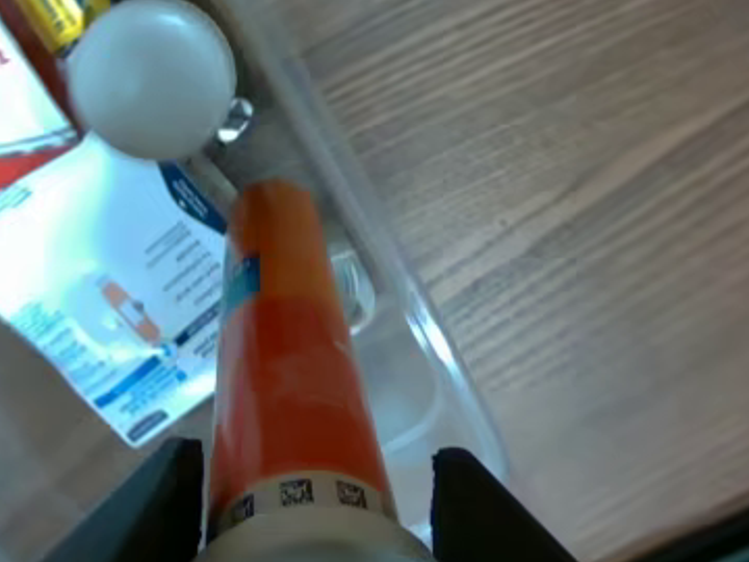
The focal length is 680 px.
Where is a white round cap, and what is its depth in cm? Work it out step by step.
Pixel: (150, 65)
Endpoints: (87, 29), (222, 123)
Size in the image = √((222 − 87)² + (123 − 29)²) = 165 px
Actual size ≈ 2.8 cm
Distance from the camera = focal length × actual size ÷ size in the image = 680 × 2.8 ÷ 165 = 11.5 cm
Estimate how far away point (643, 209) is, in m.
0.27
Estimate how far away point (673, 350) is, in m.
0.30
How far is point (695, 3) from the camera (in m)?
0.24
